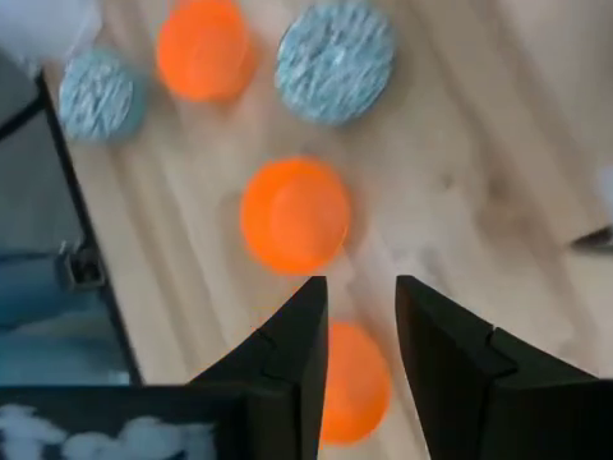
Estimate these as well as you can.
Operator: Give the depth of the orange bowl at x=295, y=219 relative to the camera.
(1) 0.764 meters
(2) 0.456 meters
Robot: (2)
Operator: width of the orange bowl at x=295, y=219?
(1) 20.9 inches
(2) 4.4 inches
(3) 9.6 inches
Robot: (2)
